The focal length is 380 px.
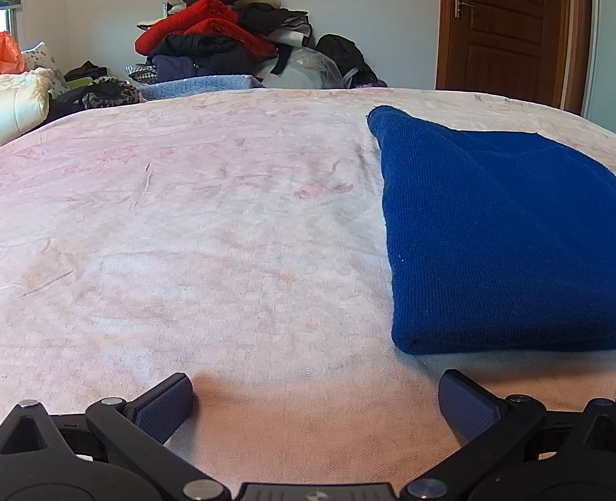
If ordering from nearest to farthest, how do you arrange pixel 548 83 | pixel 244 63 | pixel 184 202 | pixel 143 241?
1. pixel 143 241
2. pixel 184 202
3. pixel 244 63
4. pixel 548 83

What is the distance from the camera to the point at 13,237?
24.6 cm

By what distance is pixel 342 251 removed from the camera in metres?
0.213

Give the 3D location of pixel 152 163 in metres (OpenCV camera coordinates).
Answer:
(-0.156, -0.090, 0.356)

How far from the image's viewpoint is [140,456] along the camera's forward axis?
0.212 ft

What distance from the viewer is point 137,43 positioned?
1.711 meters

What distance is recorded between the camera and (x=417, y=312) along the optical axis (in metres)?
0.145

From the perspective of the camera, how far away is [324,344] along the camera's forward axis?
0.509 ft

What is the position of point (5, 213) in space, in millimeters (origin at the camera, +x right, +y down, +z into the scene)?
(-298, -44, 287)

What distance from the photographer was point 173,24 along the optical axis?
1522 millimetres

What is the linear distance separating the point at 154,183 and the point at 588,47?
4.921 ft

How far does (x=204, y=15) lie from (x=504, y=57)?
1784 millimetres

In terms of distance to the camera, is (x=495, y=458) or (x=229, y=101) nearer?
(x=495, y=458)

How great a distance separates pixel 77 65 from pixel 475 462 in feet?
10.492

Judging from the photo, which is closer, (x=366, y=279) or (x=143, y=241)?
(x=366, y=279)

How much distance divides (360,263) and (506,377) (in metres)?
0.098

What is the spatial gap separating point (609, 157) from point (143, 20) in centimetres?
271.3

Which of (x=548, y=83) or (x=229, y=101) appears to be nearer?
(x=229, y=101)

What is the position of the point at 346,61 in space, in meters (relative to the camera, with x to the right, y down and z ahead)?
(0.205, -1.060, 1.937)

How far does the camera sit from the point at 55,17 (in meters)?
1.966

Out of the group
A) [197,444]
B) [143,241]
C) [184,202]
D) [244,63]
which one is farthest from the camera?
[244,63]

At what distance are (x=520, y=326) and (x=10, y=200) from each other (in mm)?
451

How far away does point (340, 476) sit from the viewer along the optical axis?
0.106 meters
